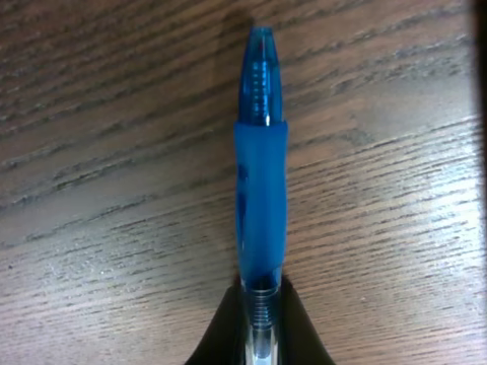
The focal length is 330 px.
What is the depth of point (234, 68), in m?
0.067
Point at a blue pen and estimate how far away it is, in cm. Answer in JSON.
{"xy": [260, 127], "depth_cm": 6.7}
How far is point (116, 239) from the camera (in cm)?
9.0
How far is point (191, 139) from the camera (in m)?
0.075
